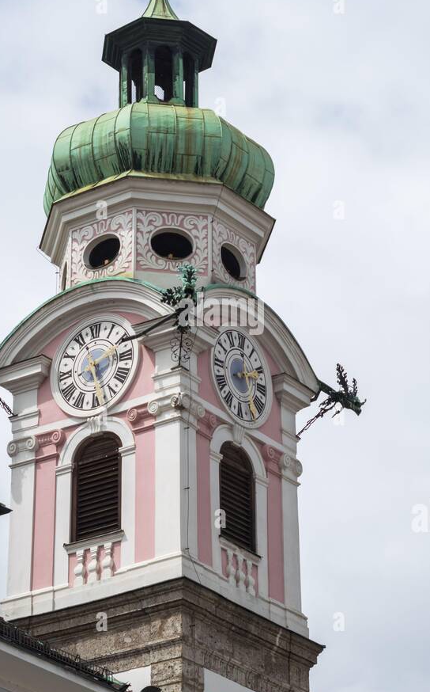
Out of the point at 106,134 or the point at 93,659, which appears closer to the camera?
the point at 93,659

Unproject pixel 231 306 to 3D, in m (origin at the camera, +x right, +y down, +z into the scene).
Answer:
(0.34, -0.78, 43.00)

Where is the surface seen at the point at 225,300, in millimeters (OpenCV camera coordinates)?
(212, -903, 42845)

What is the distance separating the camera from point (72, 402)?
140 feet

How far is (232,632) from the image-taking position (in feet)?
129

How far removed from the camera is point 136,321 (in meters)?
42.3

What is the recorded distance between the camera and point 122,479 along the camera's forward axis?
40.8 meters

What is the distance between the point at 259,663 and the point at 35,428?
22.2 feet

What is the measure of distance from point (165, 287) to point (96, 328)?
5.52 feet

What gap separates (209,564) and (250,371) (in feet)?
16.3

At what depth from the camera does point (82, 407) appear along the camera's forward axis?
139 ft

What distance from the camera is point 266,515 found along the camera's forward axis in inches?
1659

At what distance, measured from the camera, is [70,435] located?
138 ft

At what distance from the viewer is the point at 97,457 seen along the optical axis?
136 feet

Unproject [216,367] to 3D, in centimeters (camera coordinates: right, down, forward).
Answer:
(2, 43, 4225)

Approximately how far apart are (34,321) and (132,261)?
7.78ft

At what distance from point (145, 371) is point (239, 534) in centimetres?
364

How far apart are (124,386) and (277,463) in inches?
142

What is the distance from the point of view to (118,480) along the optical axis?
41.0 m

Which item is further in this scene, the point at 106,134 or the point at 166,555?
the point at 106,134
